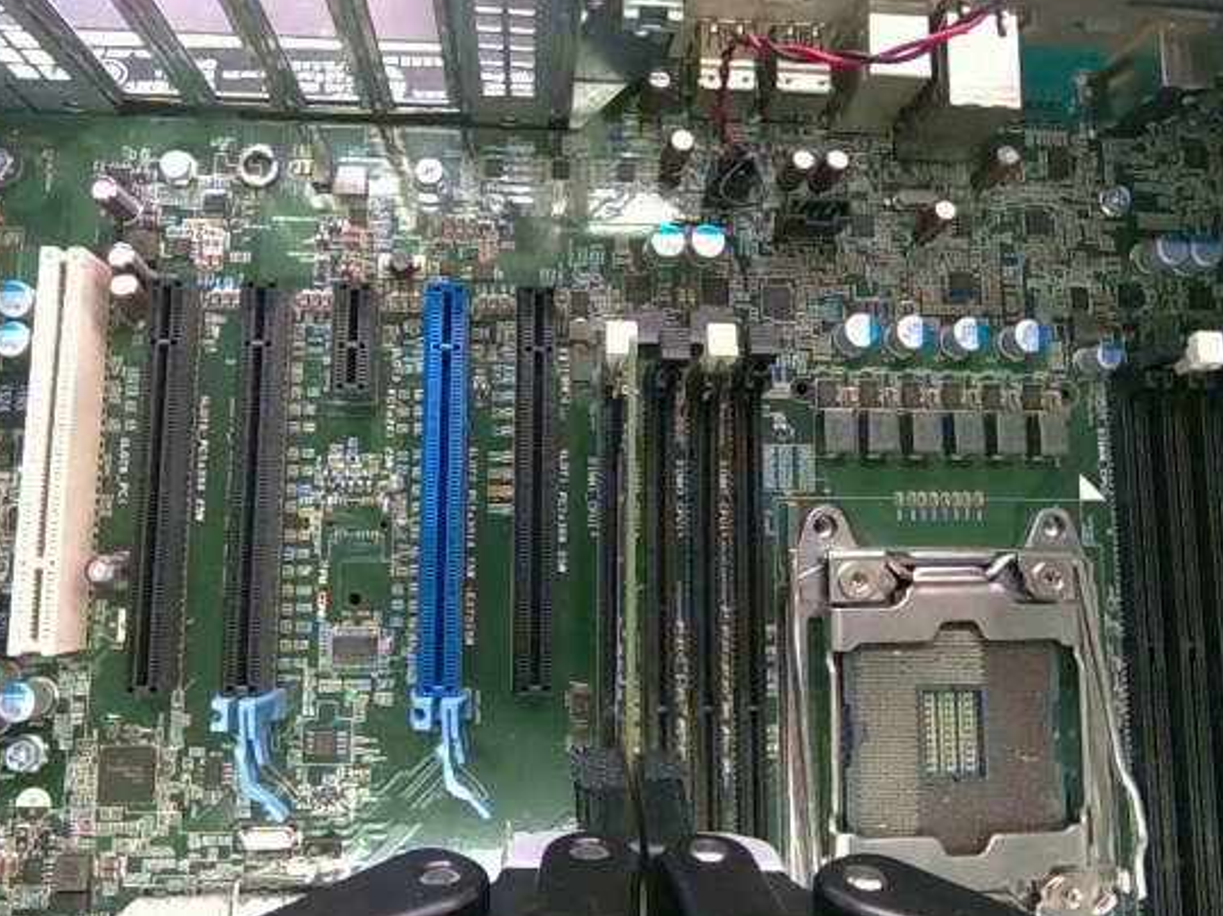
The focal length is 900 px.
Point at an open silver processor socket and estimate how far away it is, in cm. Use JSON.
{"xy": [953, 718], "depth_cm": 20.5}
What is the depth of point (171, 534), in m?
0.196
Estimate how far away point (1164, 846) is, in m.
0.204
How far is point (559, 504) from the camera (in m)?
0.206
